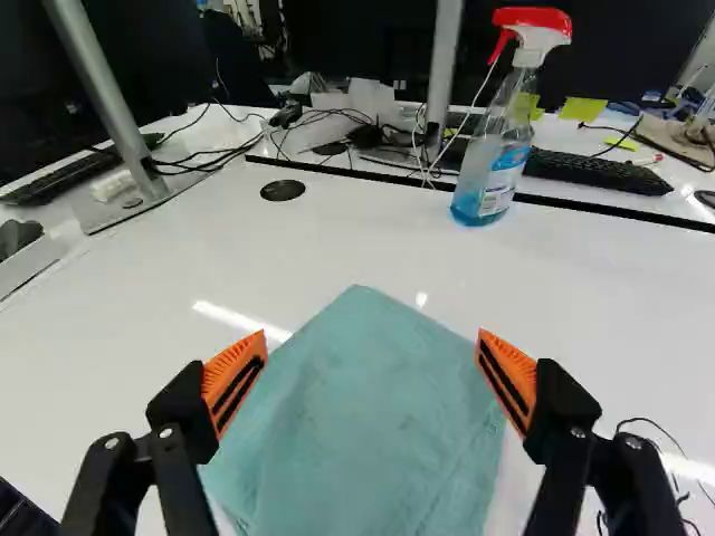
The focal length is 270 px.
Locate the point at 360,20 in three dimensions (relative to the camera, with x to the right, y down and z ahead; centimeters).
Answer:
(-1.2, -40.2, 40.9)

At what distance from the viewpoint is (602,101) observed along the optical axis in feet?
1.65

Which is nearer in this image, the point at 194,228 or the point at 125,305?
the point at 125,305

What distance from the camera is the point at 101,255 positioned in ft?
1.29

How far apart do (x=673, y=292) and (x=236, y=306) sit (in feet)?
1.86

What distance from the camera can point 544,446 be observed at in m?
0.11

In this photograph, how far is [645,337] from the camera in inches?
11.58

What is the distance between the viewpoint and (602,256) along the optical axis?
0.39 meters

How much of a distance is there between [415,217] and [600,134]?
70.9cm

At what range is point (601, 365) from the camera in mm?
272

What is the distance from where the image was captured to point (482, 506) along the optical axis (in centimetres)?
19.2

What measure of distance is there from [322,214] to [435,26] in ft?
1.10

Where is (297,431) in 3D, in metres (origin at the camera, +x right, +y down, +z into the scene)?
(-0.057, 0.125, 0.216)

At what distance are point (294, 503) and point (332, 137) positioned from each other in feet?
2.31

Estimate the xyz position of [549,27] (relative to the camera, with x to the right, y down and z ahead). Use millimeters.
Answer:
(202, -280, 288)

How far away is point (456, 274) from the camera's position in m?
0.37

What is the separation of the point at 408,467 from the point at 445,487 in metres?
0.03

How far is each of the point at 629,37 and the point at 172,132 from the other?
42.70 inches

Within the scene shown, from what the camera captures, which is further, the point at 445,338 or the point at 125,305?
the point at 125,305

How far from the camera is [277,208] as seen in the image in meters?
0.49

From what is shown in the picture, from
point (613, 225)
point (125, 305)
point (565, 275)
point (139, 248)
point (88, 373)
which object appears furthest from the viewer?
point (613, 225)

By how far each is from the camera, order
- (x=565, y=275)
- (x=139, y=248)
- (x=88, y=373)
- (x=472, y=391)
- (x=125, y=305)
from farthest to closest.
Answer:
1. (x=139, y=248)
2. (x=565, y=275)
3. (x=125, y=305)
4. (x=88, y=373)
5. (x=472, y=391)

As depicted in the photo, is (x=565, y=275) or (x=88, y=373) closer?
(x=88, y=373)
